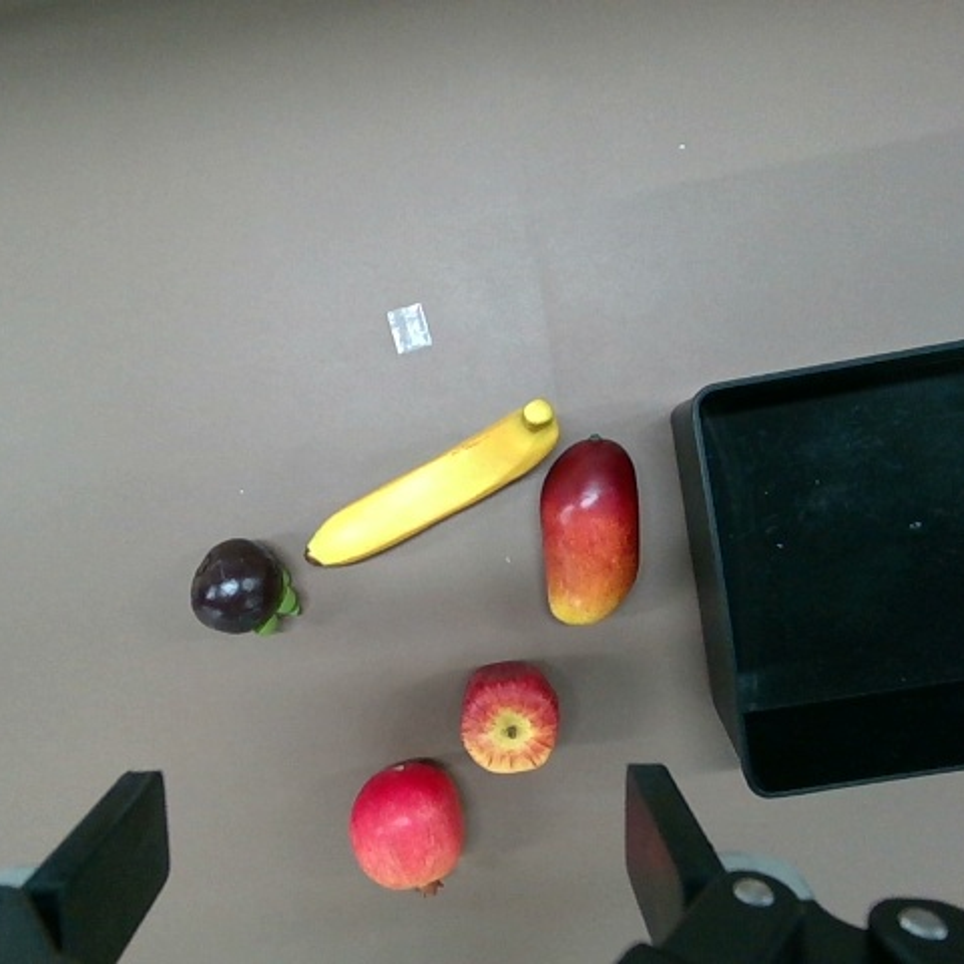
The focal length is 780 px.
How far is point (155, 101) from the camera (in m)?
0.53
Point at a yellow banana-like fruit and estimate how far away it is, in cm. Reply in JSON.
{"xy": [499, 452], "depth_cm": 48.8}
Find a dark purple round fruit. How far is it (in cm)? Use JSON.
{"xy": [235, 593], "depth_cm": 49.9}
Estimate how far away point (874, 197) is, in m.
0.51
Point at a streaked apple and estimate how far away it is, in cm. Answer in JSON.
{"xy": [509, 701], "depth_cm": 48.7}
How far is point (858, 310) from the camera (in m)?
0.51
